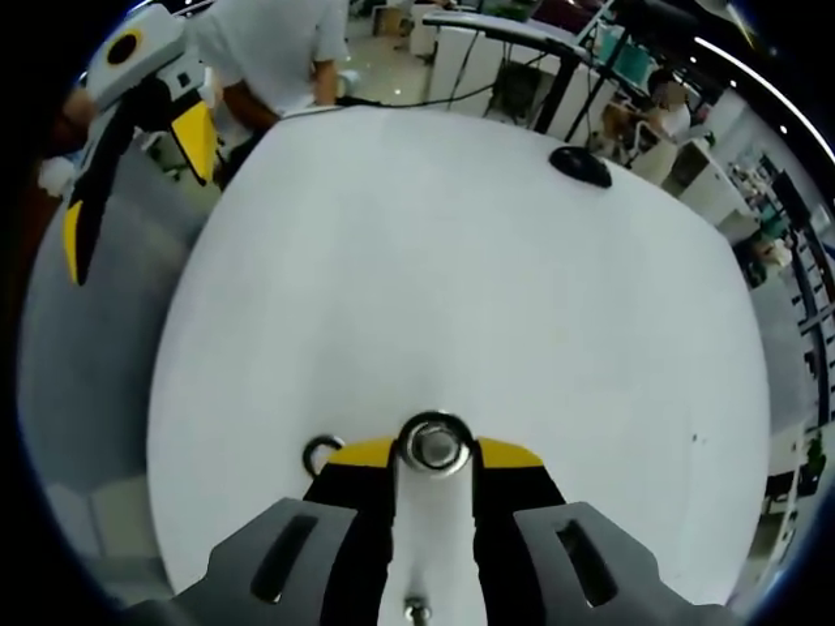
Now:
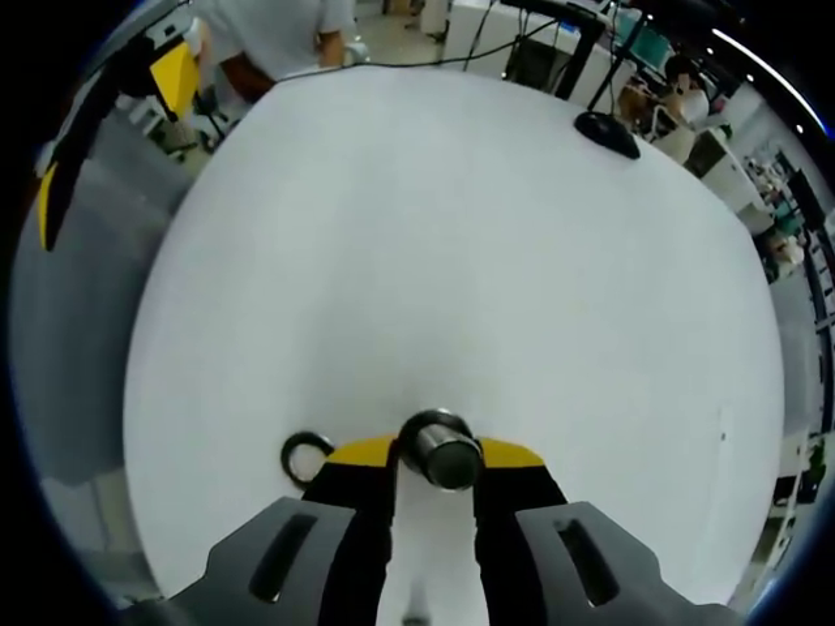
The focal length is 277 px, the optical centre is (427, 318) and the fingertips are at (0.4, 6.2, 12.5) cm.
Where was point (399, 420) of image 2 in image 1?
[401, 421]
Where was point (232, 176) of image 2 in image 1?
[241, 210]
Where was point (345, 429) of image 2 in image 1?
[356, 433]
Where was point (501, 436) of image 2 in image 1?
[499, 437]
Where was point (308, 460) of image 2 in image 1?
[324, 458]
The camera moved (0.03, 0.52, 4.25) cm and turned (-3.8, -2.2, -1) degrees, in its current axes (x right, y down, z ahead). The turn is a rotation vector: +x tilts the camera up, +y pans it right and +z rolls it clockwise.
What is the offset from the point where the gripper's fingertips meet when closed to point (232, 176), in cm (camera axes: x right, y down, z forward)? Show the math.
Match in image 1: (241, 210)
Lens distortion: too large to triangulate
Depth ≈ 18.0 cm
Right of the camera ≈ -17.7 cm
Down from the camera ≈ -12.9 cm
From the fingertips = (right, down, depth) - fingertips = (-17.7, -12.9, 18.0) - (0.4, 6.2, 12.5) = (-18.1, -19.1, 5.5) cm
If I closed now, would that point be between the fingertips? no
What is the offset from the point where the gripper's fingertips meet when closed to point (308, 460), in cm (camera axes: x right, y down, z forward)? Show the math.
Match in image 1: (324, 458)
Lens distortion: large, but it mostly cancels out here
Corrected for the turn = (324, 458) rotated by (3.8, 2.2, 1) degrees = (337, 432)
Shift in x = 337 - 308 = 29 px
Pixels from centre = 337 - 427 = -90 px
Depth = (focal length × move right - pixels from centre × move ahead) / shift = (277 × 0.03 - (-90) × 4.25) / 29 = (8.31 - (-382.5)) / 29 = 390.81 / 29 = 13.5 cm
Right of the camera ≈ -7.0 cm
Down from the camera ≈ 8.3 cm
From the fingertips = (right, down, depth) - fingertips = (-7.0, 8.3, 13.5) - (0.4, 6.2, 12.5) = (-7.4, 2.1, 1.0) cm
If I closed now, would that point be between the fingertips? no
